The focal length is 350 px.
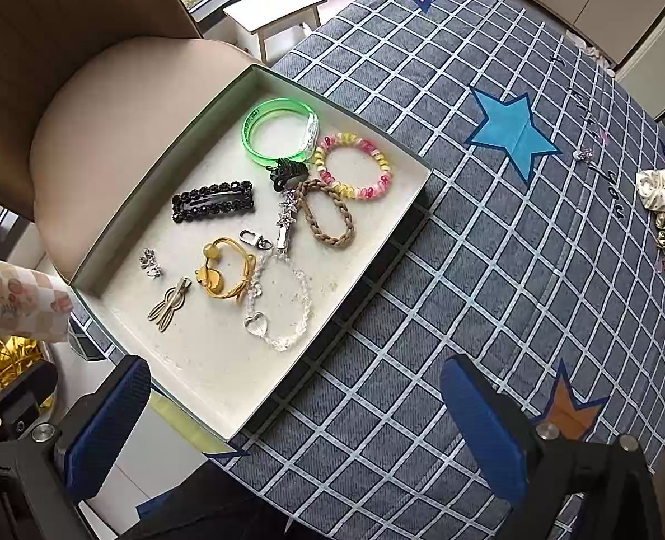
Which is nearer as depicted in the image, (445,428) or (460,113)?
(445,428)

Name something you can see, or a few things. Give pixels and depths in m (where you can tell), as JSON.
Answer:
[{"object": "heart", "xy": [279, 307], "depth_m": 0.291}, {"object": "black clip", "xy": [214, 203], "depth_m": 0.293}, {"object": "yellow band", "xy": [225, 273]}, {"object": "pink-yellow bead bracelet", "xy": [354, 167]}, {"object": "shallow white tray", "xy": [407, 201]}, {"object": "green bangle", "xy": [279, 128]}]

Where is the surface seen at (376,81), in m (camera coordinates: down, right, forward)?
(-0.206, 0.053, 0.338)

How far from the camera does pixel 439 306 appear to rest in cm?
29.8

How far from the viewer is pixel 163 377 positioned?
265 mm

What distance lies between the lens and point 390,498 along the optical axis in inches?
10.47

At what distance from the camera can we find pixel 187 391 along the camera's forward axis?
27.4 centimetres

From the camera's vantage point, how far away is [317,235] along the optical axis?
296 mm

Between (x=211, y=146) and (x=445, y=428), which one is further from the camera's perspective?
(x=211, y=146)

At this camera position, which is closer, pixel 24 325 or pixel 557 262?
pixel 557 262

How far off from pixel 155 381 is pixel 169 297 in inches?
3.11

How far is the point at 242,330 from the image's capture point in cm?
28.6

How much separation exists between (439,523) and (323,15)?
1.444 meters

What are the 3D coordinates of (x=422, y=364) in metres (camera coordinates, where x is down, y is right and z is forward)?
(0.082, 0.080, 0.289)

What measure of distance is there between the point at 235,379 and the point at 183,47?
0.574m

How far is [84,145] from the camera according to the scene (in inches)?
17.75

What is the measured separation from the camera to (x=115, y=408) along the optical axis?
80mm

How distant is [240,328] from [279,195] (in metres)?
0.124
